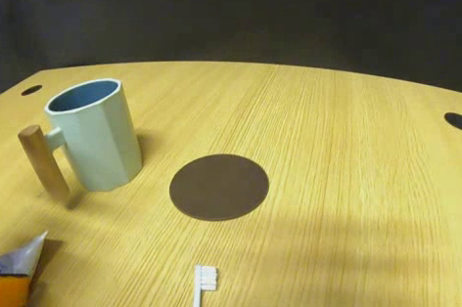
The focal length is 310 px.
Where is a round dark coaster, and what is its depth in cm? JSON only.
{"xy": [217, 188], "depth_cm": 28.0}
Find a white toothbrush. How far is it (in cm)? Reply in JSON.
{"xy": [204, 273], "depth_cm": 21.1}
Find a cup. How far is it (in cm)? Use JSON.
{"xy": [86, 109], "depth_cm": 22.5}
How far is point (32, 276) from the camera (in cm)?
20.9
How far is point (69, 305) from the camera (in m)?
0.191
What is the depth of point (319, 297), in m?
0.193
